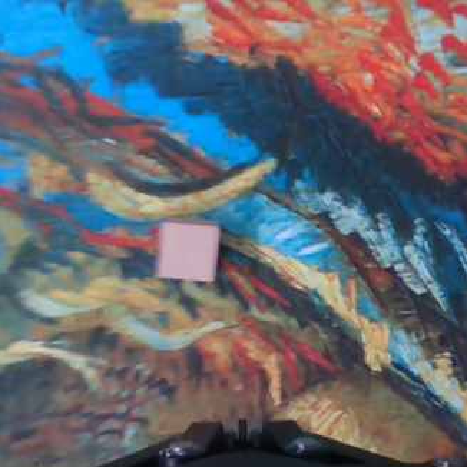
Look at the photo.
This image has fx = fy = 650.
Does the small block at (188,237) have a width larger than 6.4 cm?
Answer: nope
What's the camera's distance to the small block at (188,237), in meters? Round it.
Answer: around 0.34 m
